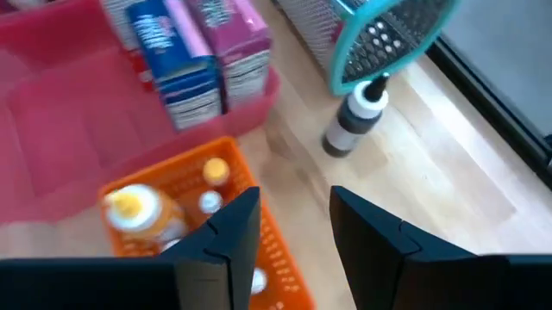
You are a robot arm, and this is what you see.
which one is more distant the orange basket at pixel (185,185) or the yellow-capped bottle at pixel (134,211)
The orange basket.

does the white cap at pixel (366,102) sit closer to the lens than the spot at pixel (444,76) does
Yes.

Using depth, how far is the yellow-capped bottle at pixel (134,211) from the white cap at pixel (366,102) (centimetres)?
17.7 cm.

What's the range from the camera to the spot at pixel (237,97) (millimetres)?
237 mm.

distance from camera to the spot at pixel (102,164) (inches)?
10.8 in.

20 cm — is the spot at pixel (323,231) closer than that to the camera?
No.

